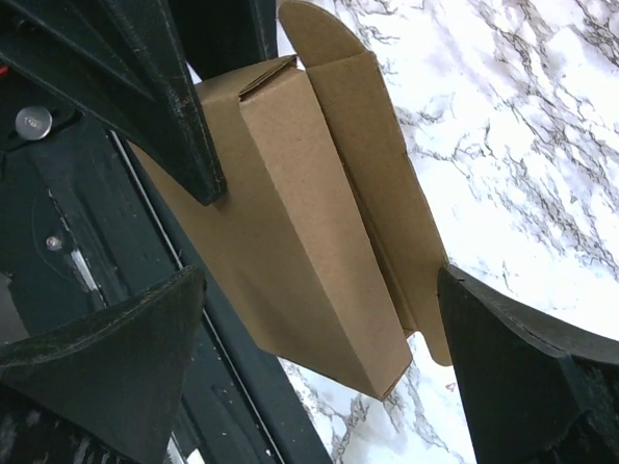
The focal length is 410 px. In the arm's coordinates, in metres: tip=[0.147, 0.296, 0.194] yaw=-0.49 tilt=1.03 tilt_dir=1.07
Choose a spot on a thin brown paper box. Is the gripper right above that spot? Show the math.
Thin brown paper box: pixel (283, 243)
Spot straight below the gripper: (319, 274)
Offset right in the image: about -0.011 m
Offset up in the image: about 0.010 m
Image right, in the arm's axes = (cos(yaw), sin(yaw)) = (cos(-0.49), sin(-0.49)) = (0.882, -0.471)
Image up, in the arm's axes = (-sin(yaw), cos(yaw)) = (0.471, 0.882)
Move = offset right * image right + offset up * image up = -0.011 * (0.882, -0.471) + 0.010 * (0.471, 0.882) = (-0.005, 0.014) m
Target = tip + move = (0.147, 0.296) + (-0.005, 0.014) = (0.142, 0.310) m
Length of the move = sqrt((-0.005)^2 + 0.014^2) = 0.015 m
Lined up (within 0.02 m)? 0.015 < 0.02, so yes
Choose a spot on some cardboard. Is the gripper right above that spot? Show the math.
Cardboard: pixel (343, 70)
Spot straight below the gripper: (319, 274)
Offset right in the image: about 0.008 m
Offset up in the image: about 0.054 m
Image right, in the arm's axes = (cos(yaw), sin(yaw)) = (cos(-0.49), sin(-0.49)) = (0.882, -0.471)
Image up, in the arm's axes = (-sin(yaw), cos(yaw)) = (0.471, 0.882)
Move = offset right * image right + offset up * image up = 0.008 * (0.882, -0.471) + 0.054 * (0.471, 0.882) = (0.032, 0.044) m
Target = tip + move = (0.147, 0.296) + (0.032, 0.044) = (0.179, 0.340) m
Length of the move = sqrt(0.032^2 + 0.044^2) = 0.054 m
Lined up (within 0.02 m)? 0.054 >= 0.02, so no
